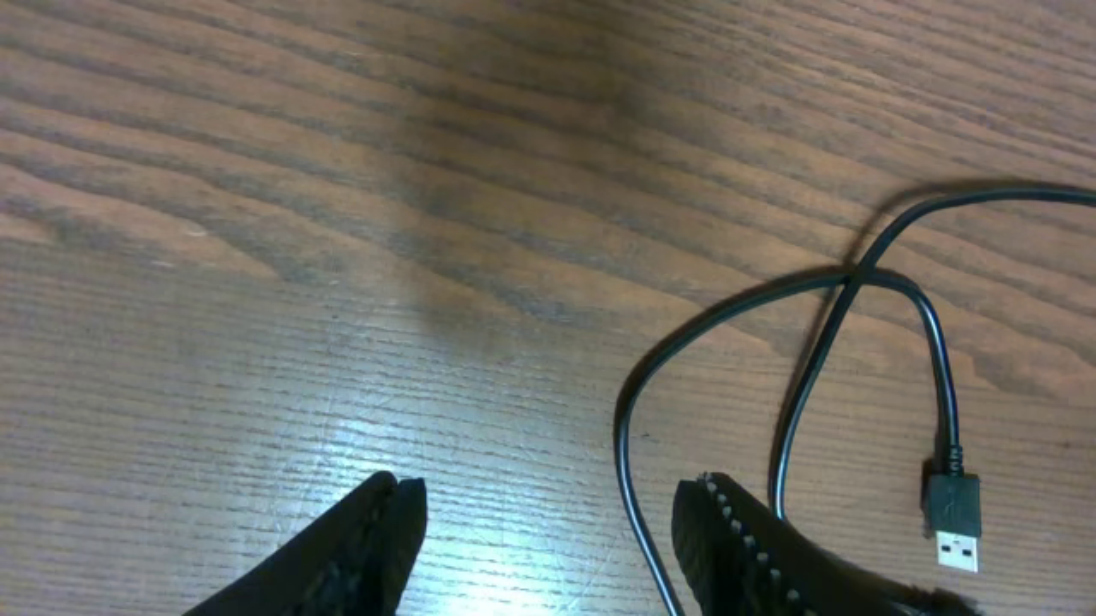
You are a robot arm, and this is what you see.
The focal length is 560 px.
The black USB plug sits 201 mm from the camera.
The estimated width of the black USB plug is 17 mm.
